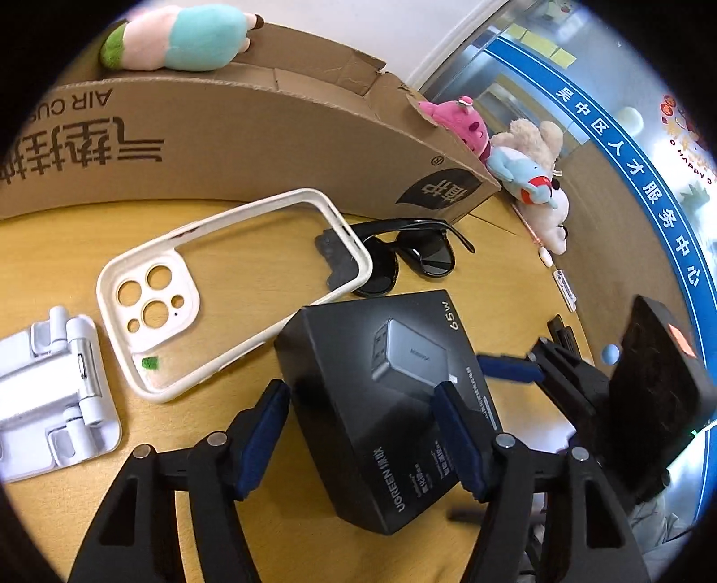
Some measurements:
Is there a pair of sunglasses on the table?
Yes, a pair of dark sunglasses is on the table.

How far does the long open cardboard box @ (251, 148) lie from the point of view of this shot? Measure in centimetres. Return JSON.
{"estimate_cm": 12.2}

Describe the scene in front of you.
You are looking at a wooden-coloured table holding a black UGREEN box, a white phone case, sunglasses and a white folding item at the left. A long cardboard box stands behind them, with plush toys on and beside it. Black gripper parts show at the bottom and right, and a blue strip with white Chinese characters runs across the glass on the right.

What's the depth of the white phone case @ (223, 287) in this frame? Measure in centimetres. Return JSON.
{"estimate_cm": 13.6}

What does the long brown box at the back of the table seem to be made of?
It seems to be made of cardboard.

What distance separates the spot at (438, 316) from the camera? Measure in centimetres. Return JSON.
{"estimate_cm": 15.3}

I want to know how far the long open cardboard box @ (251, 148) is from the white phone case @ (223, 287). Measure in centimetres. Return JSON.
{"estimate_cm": 7.7}

